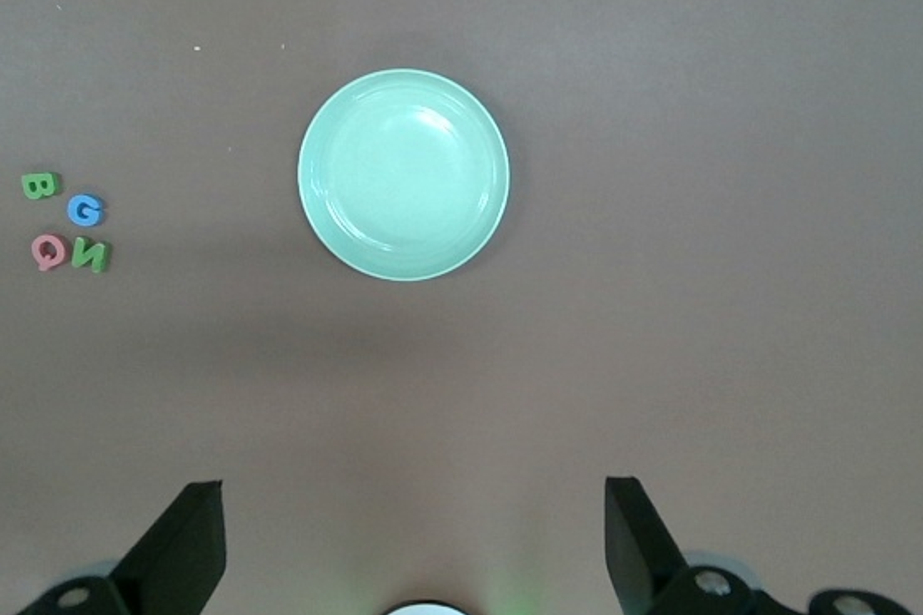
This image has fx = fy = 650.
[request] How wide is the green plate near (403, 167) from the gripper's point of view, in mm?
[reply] That'd be about 198 millimeters.
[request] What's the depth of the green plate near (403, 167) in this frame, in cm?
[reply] I'd say 62.5 centimeters.
